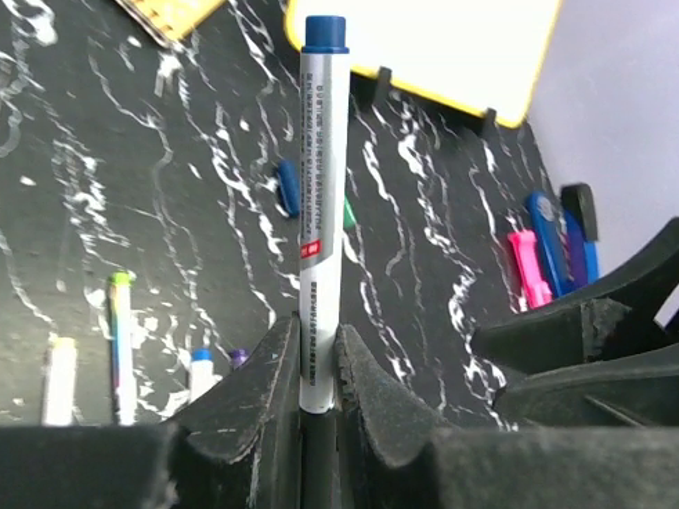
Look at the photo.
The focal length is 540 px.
Find a white marker and give the pixel. Not visible? Then just say "missing".
Answer: (322, 210)
